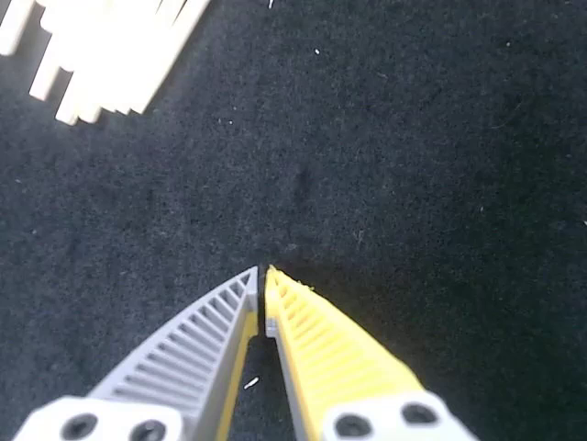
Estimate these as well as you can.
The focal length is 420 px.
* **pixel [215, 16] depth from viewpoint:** 6 inches
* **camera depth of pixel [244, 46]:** 6 inches
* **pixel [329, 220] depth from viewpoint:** 5 inches
